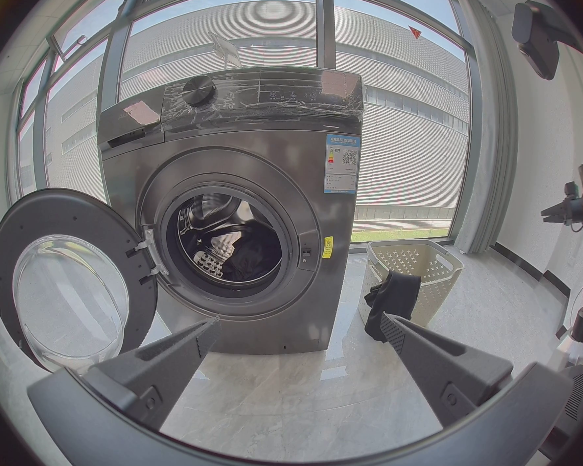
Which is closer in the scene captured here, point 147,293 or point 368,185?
point 147,293

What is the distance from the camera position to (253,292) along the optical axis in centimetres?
45.0

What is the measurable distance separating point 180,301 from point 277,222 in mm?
386

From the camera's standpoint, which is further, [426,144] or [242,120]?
[426,144]

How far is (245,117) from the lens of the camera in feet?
0.838

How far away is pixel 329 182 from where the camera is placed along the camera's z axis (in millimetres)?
315

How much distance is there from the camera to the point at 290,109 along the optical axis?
251mm

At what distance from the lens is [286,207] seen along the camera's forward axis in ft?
1.123

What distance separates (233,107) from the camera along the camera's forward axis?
241 millimetres

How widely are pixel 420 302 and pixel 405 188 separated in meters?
0.987

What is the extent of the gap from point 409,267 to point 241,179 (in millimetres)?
849

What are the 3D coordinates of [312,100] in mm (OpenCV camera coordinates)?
(34, -227, 244)

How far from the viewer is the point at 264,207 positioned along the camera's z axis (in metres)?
0.333

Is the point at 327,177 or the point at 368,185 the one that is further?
the point at 368,185

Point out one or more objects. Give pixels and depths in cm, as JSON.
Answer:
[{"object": "machine", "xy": [245, 152], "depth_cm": 28.6}]

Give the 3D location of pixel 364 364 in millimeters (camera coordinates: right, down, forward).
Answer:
(274, 502, 516)

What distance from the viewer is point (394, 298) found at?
1.494 ft

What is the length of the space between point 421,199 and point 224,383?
1744mm
